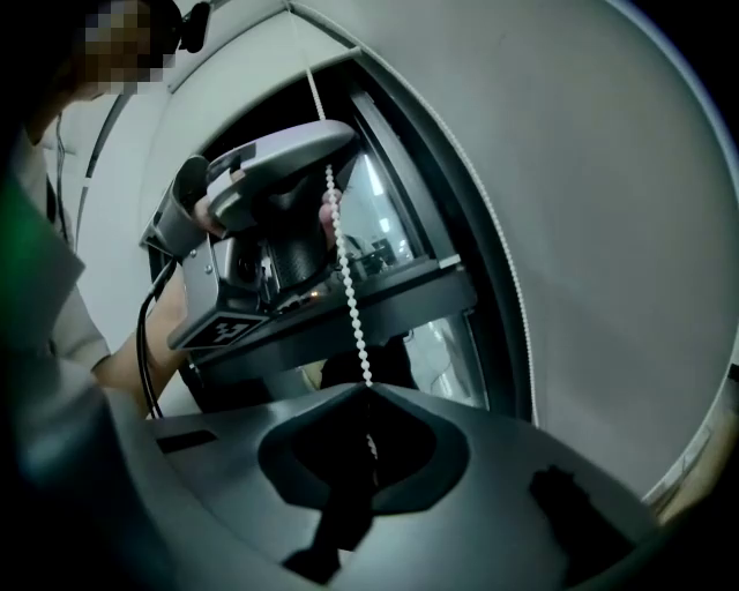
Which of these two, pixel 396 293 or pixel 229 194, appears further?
pixel 396 293

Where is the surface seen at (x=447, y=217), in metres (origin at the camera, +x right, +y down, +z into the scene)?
(0.114, -0.118, 0.239)

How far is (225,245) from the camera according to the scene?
0.260ft

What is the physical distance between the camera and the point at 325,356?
0.297m

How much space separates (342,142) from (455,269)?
0.233 metres

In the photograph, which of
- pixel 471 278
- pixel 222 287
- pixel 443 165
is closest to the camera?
pixel 222 287

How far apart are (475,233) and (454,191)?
0.063m

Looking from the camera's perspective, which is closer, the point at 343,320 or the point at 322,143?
the point at 322,143

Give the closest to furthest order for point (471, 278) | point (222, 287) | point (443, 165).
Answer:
1. point (222, 287)
2. point (443, 165)
3. point (471, 278)

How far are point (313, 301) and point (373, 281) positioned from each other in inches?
4.31

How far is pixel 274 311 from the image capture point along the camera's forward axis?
126mm

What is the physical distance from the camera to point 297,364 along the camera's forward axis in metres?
0.307

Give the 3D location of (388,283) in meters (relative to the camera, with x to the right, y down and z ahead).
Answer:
(0.026, -0.019, 0.263)

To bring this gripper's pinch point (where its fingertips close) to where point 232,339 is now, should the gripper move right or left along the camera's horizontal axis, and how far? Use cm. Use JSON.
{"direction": "left", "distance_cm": 10.0}

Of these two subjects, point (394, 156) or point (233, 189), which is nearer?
point (233, 189)

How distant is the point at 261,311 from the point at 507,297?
10.79 inches

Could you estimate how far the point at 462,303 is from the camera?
10.32 inches

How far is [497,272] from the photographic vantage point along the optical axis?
0.657 feet

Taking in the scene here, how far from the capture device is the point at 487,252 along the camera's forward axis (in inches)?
7.85

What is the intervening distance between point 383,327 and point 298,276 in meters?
0.186

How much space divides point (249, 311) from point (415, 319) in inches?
9.06

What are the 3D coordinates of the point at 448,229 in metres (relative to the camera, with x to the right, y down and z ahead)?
(0.115, -0.100, 0.240)

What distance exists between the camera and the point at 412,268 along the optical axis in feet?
0.846

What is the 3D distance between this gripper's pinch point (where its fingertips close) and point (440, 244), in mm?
216

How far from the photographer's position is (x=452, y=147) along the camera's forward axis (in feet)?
0.612

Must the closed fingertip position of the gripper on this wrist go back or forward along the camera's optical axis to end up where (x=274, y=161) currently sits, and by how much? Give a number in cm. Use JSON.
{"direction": "back", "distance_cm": 2.5}

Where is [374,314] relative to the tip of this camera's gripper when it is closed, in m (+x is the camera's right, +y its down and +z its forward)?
(0.012, -0.022, 0.174)
